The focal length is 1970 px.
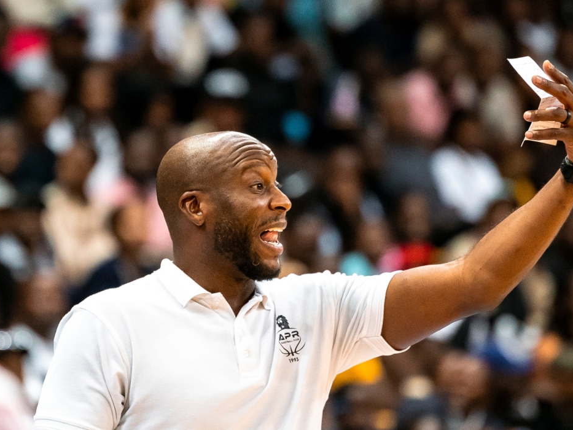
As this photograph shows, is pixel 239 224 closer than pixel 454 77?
Yes

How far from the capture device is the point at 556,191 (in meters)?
5.18

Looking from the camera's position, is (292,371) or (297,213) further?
(297,213)

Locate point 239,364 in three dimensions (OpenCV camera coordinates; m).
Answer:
(-0.13, 0.41, 5.37)

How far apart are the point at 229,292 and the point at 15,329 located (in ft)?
18.9

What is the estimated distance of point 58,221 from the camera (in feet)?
44.9

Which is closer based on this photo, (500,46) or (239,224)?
(239,224)

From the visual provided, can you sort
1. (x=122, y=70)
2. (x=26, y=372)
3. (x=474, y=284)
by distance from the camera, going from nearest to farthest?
(x=474, y=284)
(x=26, y=372)
(x=122, y=70)

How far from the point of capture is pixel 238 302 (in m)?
5.76

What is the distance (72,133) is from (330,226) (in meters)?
2.13

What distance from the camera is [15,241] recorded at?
511 inches

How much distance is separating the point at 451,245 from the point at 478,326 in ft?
6.12

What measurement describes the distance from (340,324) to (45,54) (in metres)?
10.6

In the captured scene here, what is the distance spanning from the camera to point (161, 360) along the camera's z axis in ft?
17.1

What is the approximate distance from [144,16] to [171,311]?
11731 mm

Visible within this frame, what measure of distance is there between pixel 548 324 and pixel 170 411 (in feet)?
34.4

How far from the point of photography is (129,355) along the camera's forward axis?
17.1 ft

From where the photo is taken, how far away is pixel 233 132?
5.78m

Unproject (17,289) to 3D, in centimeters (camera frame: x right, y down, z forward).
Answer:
(-165, 46, 1205)

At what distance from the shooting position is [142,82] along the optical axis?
16.0 m

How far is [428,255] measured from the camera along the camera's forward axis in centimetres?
1532

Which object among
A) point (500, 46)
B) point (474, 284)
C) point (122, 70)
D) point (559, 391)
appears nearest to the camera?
point (474, 284)

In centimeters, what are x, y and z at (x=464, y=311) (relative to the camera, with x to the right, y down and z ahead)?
(49, 26, 537)
